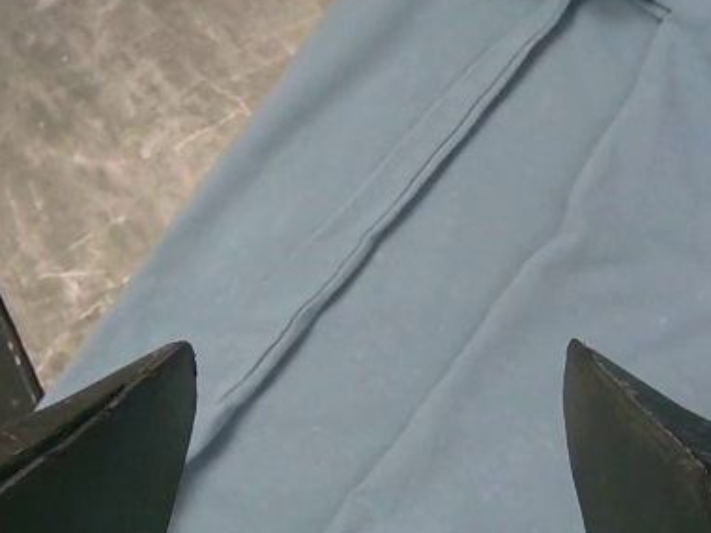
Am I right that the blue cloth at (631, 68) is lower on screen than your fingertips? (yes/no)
No.
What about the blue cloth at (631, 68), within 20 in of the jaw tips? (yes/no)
Yes.
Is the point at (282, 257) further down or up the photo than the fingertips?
Up.
